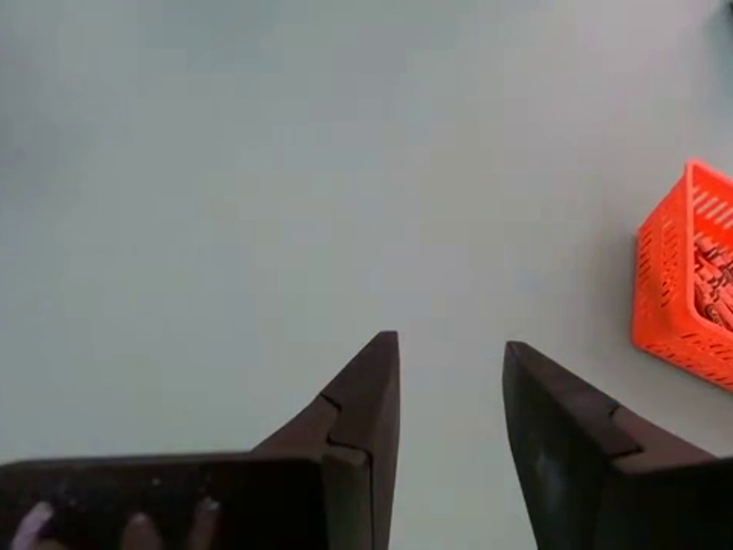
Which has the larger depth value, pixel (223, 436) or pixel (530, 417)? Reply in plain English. Pixel (223, 436) is more distant.
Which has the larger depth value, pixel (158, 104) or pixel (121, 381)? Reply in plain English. Pixel (158, 104) is more distant.
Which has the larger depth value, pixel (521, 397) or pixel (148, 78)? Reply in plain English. Pixel (148, 78) is more distant.
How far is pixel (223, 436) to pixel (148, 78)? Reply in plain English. They're about 180 mm apart.
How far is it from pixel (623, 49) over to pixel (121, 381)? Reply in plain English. That's roughly 444 mm.
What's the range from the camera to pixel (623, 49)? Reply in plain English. Pixel (623, 49) sits about 409 mm away.
